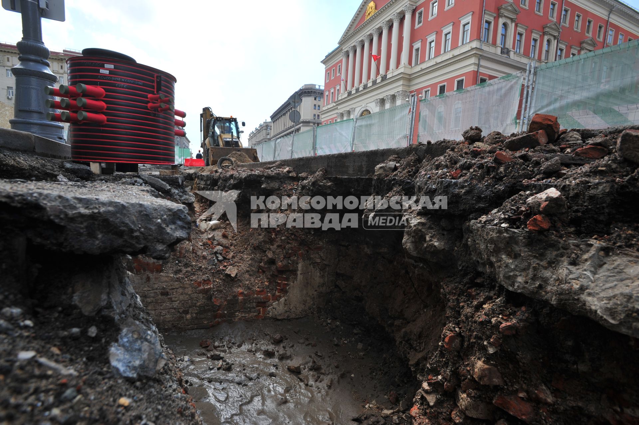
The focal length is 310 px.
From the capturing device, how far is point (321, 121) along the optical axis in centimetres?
3881

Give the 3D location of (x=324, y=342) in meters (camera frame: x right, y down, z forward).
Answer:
(0.07, 1.97, 4.63)

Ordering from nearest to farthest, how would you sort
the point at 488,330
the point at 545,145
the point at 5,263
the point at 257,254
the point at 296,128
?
the point at 5,263, the point at 488,330, the point at 545,145, the point at 257,254, the point at 296,128

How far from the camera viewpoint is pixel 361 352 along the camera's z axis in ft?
14.2

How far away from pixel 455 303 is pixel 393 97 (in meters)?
25.7

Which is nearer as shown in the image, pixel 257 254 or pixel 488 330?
pixel 488 330

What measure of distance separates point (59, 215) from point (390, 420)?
333 centimetres

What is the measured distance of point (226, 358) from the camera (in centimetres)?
430

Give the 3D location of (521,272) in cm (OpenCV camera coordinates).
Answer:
(129, 39, 196)

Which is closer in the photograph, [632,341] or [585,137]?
[632,341]

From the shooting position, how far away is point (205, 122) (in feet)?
49.3

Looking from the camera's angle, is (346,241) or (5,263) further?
(346,241)

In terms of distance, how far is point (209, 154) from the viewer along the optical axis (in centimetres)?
1233

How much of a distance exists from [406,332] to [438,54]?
23.9 m

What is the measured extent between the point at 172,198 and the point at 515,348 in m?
3.90

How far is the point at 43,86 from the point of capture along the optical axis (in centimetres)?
329

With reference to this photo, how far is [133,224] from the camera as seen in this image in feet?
5.04

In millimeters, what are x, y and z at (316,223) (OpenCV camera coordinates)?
(-58, 177, 5094)

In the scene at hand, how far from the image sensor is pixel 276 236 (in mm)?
5266

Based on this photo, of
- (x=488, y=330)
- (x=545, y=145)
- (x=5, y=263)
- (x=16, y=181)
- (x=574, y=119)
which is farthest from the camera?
(x=574, y=119)

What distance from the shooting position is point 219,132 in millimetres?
14500

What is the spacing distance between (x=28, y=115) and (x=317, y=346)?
4.49 metres

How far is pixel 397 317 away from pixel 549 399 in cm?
226
